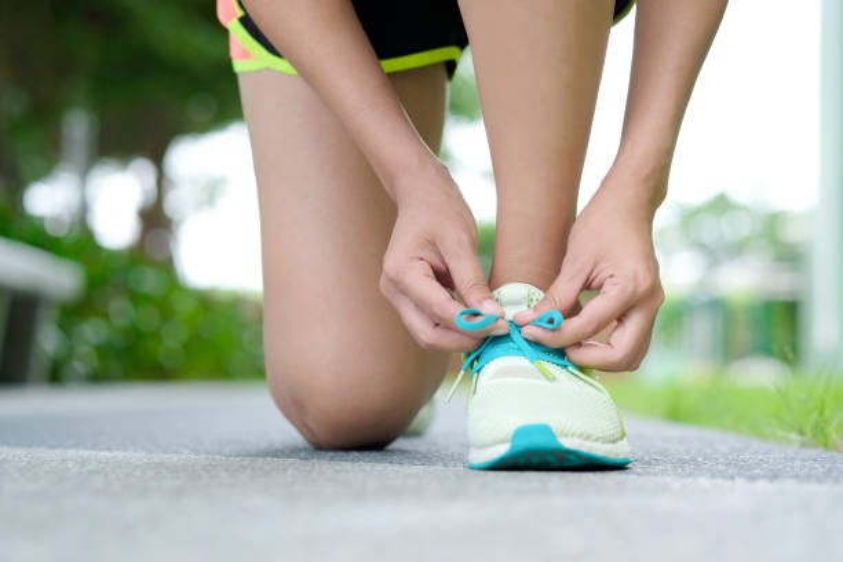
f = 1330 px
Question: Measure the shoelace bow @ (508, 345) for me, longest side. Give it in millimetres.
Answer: 63 millimetres

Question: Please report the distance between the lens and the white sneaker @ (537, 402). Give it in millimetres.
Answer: 808 millimetres

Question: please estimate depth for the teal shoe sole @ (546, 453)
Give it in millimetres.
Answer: 808 millimetres

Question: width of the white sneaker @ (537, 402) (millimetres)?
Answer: 100 millimetres

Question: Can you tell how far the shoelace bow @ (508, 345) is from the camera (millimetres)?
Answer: 842 millimetres

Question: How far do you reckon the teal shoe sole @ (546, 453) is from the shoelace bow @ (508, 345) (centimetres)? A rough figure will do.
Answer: 8 centimetres

